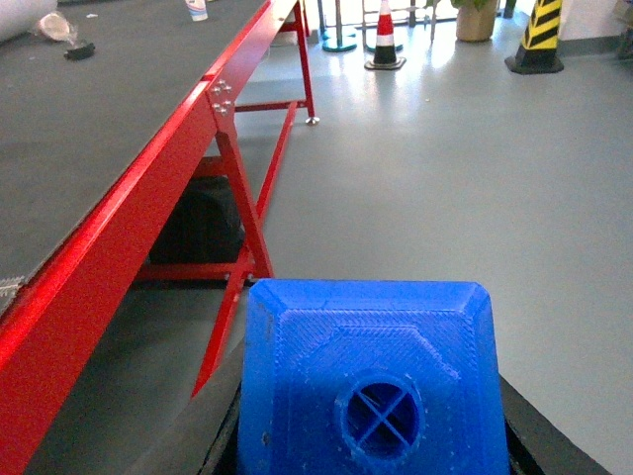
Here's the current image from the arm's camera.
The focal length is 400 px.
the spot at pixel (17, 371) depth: 399 millimetres
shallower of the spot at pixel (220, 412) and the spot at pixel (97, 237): the spot at pixel (220, 412)
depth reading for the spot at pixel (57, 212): 552 millimetres
